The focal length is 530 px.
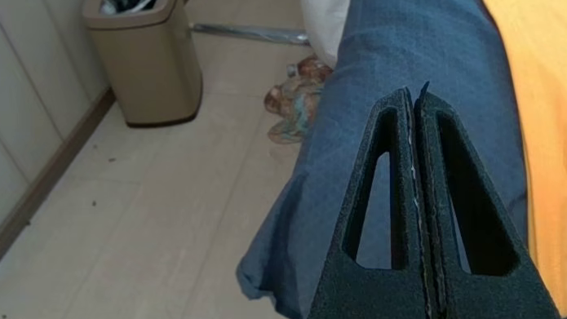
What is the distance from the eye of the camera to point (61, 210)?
3.412 ft

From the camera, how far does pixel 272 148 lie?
1.099 metres

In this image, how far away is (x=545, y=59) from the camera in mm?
371

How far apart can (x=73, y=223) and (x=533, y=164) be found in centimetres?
87.1

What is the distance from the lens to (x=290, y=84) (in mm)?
1191

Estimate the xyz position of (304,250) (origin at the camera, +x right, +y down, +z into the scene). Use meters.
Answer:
(0.017, 0.065, 0.394)

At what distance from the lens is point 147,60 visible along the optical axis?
106.2cm

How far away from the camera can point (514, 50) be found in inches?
14.81

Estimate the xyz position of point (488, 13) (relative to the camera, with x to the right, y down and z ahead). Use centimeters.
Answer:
(17.1, -12.3, 42.1)

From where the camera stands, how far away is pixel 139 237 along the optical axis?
98.0 cm

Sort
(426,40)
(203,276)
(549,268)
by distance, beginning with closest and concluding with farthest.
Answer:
(549,268)
(426,40)
(203,276)

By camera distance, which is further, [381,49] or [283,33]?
[283,33]

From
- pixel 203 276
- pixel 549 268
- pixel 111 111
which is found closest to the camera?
pixel 549 268

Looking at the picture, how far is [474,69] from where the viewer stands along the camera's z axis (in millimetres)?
387

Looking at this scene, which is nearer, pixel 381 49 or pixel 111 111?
pixel 381 49

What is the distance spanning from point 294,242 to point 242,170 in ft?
2.195

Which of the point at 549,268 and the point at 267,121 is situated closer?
the point at 549,268

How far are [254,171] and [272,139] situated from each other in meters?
0.092

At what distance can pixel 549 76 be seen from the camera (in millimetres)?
362

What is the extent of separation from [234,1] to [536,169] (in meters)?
1.265

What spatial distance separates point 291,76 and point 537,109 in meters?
0.903

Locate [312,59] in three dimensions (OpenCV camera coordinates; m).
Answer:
(0.068, -0.231, 1.221)

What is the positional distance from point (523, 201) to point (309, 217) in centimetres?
14.8
